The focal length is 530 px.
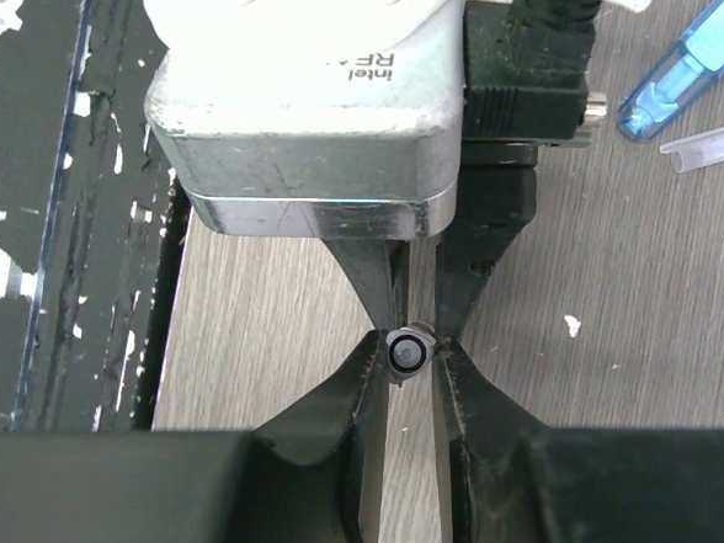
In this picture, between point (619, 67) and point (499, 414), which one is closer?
point (499, 414)

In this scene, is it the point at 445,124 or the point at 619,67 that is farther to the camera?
the point at 619,67

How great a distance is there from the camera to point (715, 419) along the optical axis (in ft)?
0.73

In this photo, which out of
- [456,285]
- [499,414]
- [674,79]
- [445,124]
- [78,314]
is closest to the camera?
[445,124]

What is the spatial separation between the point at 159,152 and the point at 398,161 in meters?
0.23

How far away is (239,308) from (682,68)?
0.749ft

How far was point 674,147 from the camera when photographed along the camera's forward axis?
0.22 meters

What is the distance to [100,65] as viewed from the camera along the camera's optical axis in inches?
10.92

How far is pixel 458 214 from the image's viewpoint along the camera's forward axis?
0.12 metres

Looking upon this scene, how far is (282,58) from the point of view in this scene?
0.230ft

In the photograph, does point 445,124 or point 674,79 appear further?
point 674,79

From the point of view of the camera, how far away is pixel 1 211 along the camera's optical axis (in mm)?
285

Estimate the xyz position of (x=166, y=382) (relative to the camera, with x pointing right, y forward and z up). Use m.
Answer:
(-0.095, 0.272, -0.055)

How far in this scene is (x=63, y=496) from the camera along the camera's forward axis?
1.31 inches

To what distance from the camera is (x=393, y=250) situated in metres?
0.16

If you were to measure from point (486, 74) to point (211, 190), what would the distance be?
0.04 metres

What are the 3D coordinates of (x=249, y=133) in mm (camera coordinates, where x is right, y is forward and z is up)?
(-14, 68, 17)

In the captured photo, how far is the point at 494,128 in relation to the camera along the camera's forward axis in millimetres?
74

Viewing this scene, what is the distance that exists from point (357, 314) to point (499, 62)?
0.19 meters

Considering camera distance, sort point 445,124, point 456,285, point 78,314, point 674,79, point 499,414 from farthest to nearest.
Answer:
point 78,314
point 674,79
point 456,285
point 499,414
point 445,124

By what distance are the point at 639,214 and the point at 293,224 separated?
20.2 cm

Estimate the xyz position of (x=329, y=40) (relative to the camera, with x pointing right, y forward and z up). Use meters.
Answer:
(-0.004, 0.071, 0.030)
